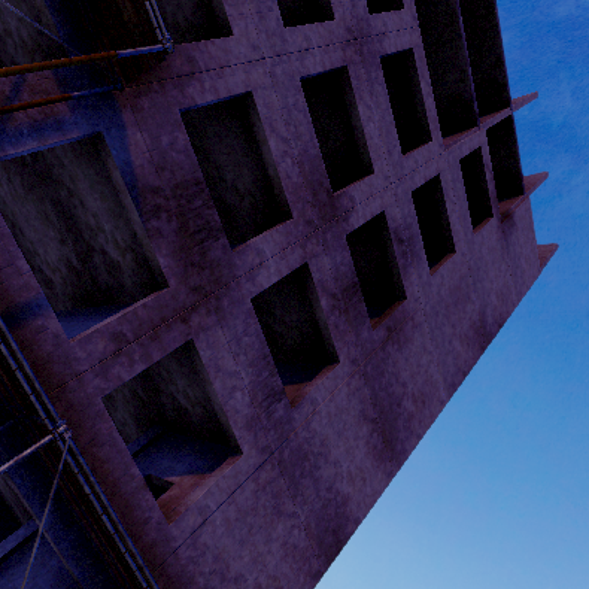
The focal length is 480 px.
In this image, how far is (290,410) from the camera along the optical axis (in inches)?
444

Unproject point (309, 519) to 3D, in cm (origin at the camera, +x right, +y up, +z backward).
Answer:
(36, -570, -1155)

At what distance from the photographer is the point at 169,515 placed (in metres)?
8.81

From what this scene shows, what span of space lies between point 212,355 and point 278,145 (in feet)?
17.1

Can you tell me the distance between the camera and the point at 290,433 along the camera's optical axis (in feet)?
36.8

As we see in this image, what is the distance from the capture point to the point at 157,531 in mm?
8304

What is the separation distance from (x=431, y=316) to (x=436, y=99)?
9765mm

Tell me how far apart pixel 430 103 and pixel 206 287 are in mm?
11703

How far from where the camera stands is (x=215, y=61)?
33.7 ft

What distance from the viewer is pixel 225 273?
1006 cm

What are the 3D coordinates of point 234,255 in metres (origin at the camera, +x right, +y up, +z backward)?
(-1.32, 0.78, -10.29)

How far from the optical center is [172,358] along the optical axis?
1107cm

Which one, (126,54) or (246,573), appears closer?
(126,54)

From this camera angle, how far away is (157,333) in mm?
8683

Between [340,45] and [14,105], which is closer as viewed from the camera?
[14,105]

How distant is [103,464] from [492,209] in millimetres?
18857

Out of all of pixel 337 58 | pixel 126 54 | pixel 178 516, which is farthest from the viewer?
pixel 337 58

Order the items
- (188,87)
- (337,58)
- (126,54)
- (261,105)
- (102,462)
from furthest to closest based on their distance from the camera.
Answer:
(337,58), (261,105), (188,87), (102,462), (126,54)

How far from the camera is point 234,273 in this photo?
10.3m

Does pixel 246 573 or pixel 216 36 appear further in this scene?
pixel 216 36

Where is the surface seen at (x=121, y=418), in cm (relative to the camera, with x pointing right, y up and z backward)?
(-568, -408, -1477)

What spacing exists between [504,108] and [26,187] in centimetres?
2080

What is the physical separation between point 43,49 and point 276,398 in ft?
27.5
